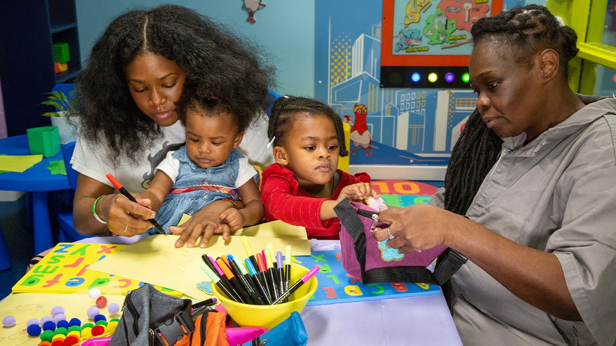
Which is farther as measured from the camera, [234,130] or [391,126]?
[391,126]

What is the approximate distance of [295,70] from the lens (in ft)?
14.1

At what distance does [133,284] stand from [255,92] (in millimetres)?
780

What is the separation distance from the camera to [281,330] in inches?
35.5

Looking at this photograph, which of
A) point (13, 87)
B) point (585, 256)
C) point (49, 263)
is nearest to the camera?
point (585, 256)

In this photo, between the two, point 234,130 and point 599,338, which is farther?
point 234,130

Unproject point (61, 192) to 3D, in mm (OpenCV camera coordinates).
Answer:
(-1736, 137, 3797)

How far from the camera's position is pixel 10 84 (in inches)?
151

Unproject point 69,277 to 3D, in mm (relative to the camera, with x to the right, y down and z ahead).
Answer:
(-567, 249, 1282)

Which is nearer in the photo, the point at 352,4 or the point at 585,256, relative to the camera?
the point at 585,256

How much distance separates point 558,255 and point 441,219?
0.83ft

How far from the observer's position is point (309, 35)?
13.8 feet

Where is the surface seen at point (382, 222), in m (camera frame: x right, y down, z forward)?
(0.17, 0.11, 1.20)

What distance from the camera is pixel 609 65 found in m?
2.62

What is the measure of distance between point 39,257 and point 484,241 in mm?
1194

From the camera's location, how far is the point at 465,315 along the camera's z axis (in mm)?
1419

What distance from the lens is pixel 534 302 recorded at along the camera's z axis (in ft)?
3.84

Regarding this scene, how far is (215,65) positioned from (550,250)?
109cm

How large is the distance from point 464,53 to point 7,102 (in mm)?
3386

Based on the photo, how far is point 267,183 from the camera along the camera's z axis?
5.64 feet

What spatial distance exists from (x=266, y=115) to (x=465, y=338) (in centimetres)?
107

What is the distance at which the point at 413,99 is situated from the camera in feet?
14.1

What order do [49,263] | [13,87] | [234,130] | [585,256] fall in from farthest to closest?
[13,87]
[234,130]
[49,263]
[585,256]
